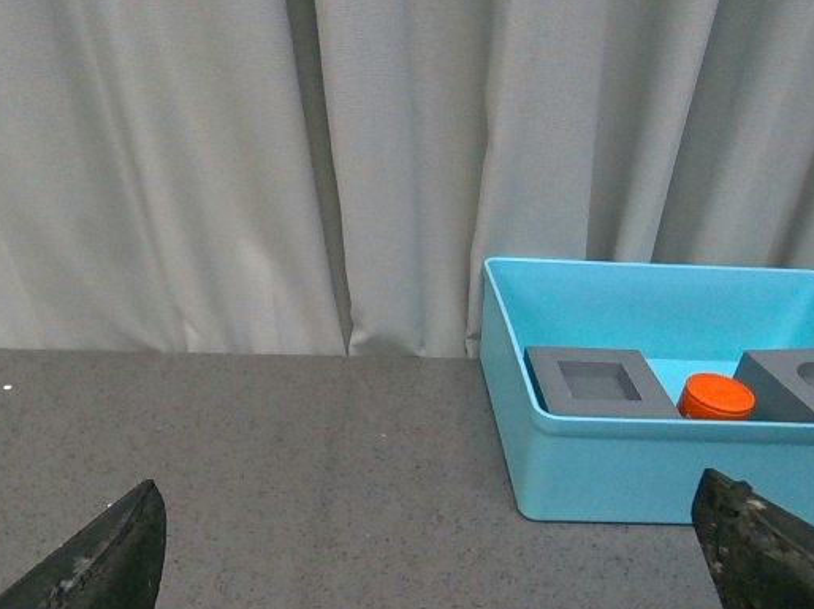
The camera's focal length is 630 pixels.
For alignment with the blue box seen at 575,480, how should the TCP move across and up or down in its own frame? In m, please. Right: 0.133 m and down: 0.202 m.
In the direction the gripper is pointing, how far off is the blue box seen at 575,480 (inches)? 9.9 in.
